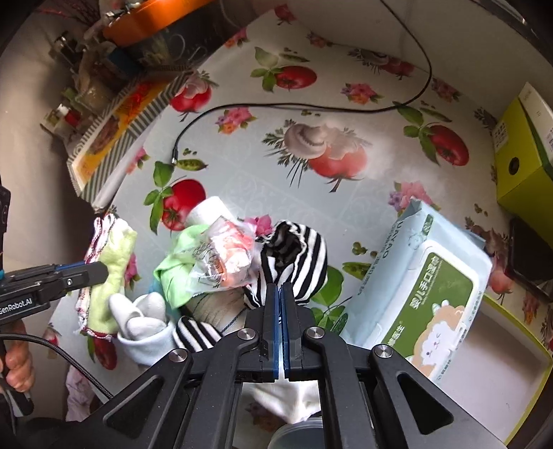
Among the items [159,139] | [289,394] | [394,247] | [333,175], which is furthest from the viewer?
[159,139]

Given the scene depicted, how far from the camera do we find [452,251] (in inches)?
4.60

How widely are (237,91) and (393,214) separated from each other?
27.8 centimetres

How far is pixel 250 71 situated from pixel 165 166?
0.205 metres

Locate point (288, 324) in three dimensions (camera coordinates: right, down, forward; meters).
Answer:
(0.005, 0.041, 0.082)

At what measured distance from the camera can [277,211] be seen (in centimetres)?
21.8

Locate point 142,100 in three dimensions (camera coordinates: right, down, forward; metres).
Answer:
(-0.301, -0.284, 0.365)

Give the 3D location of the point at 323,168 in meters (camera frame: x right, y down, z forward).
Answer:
(0.049, -0.060, 0.223)

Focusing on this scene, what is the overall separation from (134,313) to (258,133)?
0.235m

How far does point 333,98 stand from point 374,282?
0.245m

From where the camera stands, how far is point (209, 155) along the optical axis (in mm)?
259

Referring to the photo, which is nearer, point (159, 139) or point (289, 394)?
point (289, 394)

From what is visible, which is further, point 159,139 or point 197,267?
point 159,139

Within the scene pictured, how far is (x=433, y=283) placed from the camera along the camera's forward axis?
0.365 feet

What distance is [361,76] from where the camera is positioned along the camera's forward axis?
266 mm

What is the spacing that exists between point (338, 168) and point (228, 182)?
0.122 meters

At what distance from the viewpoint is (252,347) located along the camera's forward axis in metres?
0.072

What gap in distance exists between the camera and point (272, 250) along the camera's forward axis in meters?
0.141

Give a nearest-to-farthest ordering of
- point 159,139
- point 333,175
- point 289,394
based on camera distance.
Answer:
point 289,394, point 333,175, point 159,139

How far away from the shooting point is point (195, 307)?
158 mm

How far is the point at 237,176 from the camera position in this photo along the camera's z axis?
240mm

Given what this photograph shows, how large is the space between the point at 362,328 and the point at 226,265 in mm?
100

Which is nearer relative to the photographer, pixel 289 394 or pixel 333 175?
pixel 289 394
